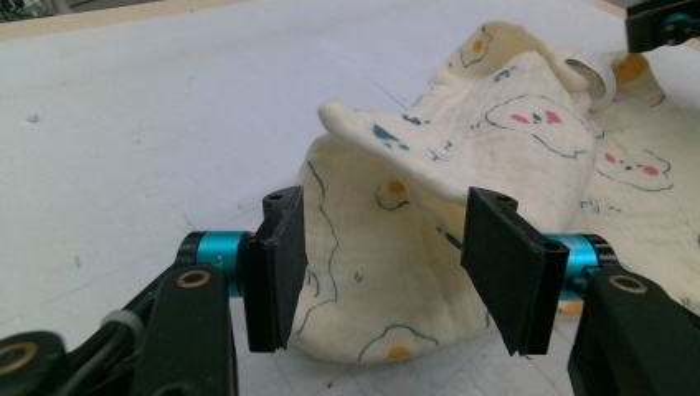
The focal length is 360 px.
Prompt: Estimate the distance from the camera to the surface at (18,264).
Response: approx. 13.8 centimeters

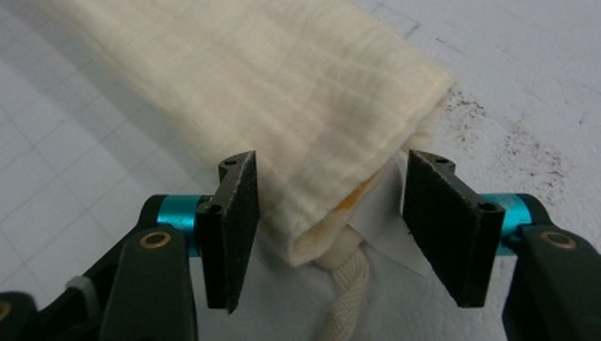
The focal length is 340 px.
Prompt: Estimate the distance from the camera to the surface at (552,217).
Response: approx. 10.5 centimeters

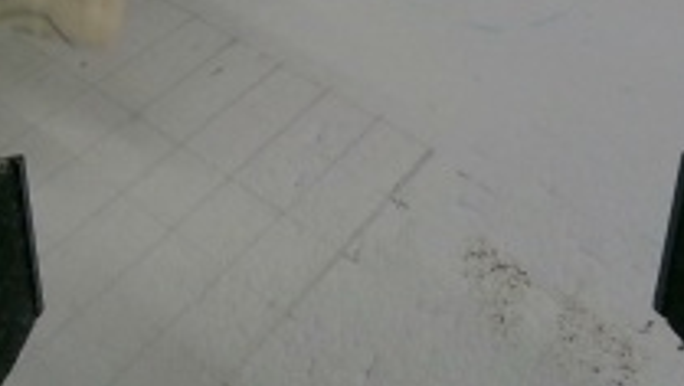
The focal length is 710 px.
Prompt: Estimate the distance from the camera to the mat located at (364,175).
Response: approx. 20.9 centimeters

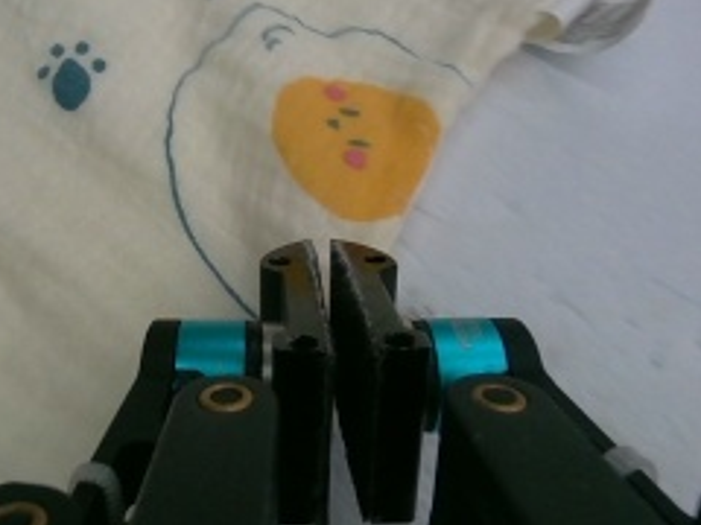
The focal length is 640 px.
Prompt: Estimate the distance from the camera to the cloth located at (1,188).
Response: approx. 11.5 centimeters

